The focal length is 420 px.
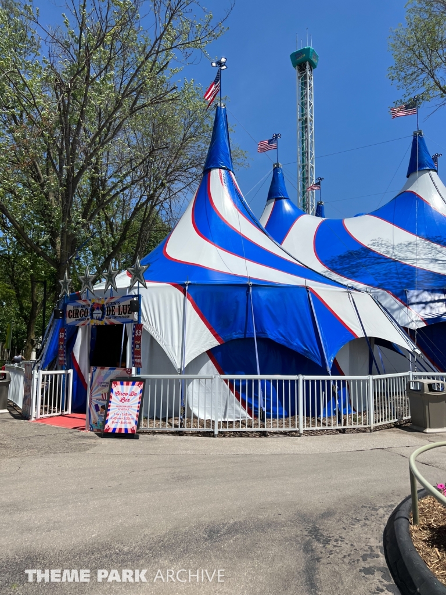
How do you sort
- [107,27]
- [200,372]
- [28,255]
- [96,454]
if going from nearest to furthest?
[96,454], [200,372], [107,27], [28,255]

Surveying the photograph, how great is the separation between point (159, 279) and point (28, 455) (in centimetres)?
469

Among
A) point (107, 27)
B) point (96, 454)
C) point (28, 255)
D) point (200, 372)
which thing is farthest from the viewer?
point (28, 255)

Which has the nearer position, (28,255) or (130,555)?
(130,555)

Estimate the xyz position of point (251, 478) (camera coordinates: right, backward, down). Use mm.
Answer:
(335, -4961, 2151)

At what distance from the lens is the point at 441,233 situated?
15727 millimetres

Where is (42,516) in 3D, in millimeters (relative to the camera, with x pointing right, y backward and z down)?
(-1626, -3750, 1971)

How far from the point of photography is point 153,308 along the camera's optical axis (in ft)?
29.2

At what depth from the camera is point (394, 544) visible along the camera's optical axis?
3.06 m

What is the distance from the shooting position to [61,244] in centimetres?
1320

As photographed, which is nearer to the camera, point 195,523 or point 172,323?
point 195,523

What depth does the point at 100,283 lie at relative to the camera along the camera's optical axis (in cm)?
1107

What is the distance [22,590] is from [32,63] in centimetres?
1310

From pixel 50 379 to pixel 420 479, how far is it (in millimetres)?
8151

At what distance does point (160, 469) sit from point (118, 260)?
58.7 ft

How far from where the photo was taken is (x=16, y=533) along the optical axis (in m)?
3.41

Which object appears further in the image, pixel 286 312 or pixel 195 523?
pixel 286 312

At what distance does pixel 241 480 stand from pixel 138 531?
1724mm

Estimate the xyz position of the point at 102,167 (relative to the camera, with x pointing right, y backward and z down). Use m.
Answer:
(-4.43, -15.32, -4.79)

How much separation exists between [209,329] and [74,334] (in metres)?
3.49

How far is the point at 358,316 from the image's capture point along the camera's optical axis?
9812 millimetres

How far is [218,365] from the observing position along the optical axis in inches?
347

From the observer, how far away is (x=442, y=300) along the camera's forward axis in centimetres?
1300
